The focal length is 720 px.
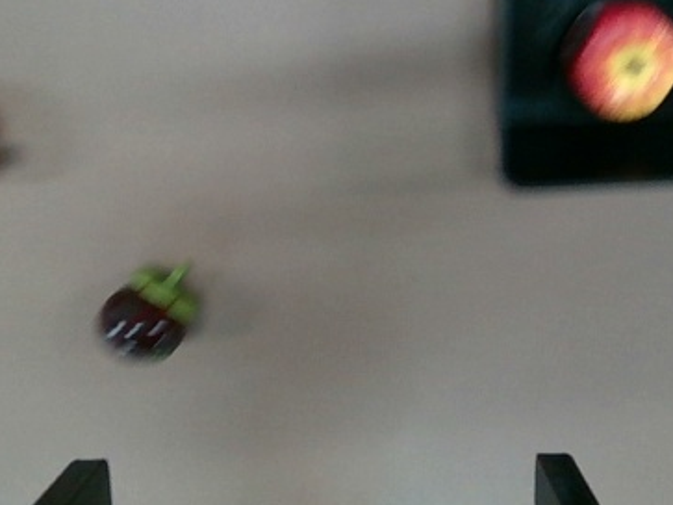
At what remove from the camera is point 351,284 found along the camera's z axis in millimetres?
548

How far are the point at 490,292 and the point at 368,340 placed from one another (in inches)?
4.05

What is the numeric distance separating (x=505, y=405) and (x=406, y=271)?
0.149 meters

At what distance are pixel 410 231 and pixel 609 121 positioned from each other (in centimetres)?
15.8

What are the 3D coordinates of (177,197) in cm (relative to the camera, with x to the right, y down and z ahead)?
(-11.4, -4.0, 52.2)

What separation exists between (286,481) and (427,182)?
302mm

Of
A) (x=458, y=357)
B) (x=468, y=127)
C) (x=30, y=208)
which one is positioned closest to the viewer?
(x=468, y=127)

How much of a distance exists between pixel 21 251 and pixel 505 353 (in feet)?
1.242

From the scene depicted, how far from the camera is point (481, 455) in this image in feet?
2.030

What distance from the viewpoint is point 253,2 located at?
456 mm

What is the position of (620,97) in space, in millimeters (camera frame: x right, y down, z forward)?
(167, -91, 409)

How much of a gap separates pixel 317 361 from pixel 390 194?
0.508 feet

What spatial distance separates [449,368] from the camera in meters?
0.579

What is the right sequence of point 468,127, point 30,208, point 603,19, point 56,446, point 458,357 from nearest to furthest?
1. point 603,19
2. point 468,127
3. point 30,208
4. point 458,357
5. point 56,446

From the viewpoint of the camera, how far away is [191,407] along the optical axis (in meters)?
0.609

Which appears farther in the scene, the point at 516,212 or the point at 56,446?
the point at 56,446

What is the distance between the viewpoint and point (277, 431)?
0.616 meters

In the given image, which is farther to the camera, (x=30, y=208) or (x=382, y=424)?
(x=382, y=424)

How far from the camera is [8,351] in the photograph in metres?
0.593

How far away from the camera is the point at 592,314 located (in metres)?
0.550

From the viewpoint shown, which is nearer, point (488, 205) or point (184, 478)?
point (488, 205)

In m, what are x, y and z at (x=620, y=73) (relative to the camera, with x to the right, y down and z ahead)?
(0.165, -0.104, 0.402)

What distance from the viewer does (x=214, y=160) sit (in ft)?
1.666
